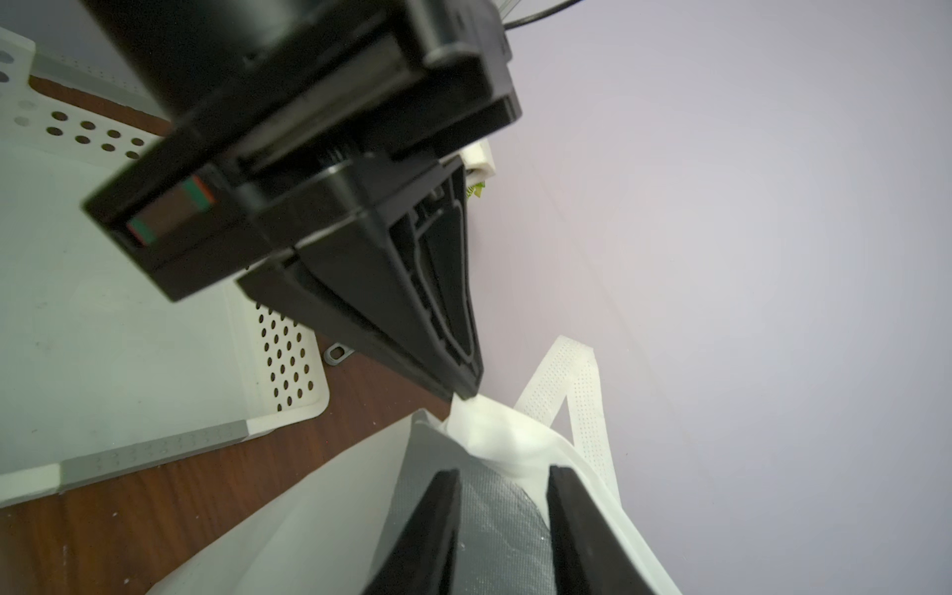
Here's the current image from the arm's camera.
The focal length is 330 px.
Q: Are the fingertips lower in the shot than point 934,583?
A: No.
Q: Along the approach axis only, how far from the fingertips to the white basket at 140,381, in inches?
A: The white basket at 140,381: 6.0 inches.
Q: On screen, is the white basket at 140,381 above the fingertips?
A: Yes.
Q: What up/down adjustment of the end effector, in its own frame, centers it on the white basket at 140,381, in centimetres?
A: You'd move 9.1 centimetres down.
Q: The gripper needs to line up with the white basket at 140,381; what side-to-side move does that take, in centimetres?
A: 29.0 centimetres to the left, approximately.
